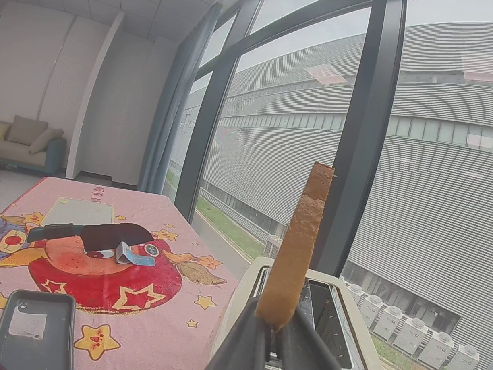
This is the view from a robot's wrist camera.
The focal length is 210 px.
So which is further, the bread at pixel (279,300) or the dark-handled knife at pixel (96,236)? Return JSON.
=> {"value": "dark-handled knife"}
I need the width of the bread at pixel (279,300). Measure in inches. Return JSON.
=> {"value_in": 0.5}
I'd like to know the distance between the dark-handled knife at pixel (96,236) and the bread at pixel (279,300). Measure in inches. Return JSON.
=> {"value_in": 19.2}
